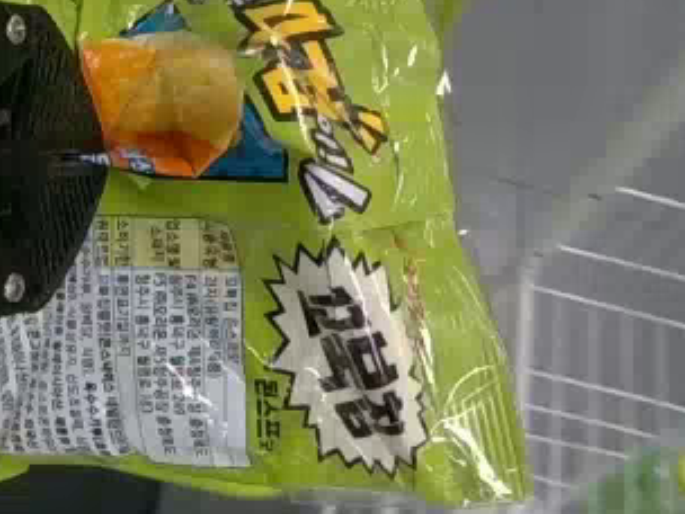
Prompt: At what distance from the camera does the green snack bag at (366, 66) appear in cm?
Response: 19.1cm.

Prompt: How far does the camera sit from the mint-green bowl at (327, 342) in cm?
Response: Not found.

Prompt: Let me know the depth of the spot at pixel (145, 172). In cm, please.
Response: 19.8cm.

